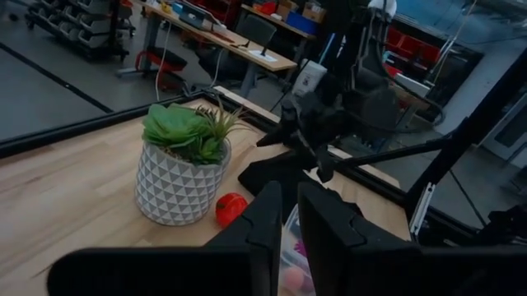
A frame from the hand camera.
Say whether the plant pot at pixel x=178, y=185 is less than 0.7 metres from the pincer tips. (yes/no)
yes
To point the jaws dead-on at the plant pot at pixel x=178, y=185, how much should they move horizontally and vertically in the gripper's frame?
0.135 metres left / 0.121 metres down
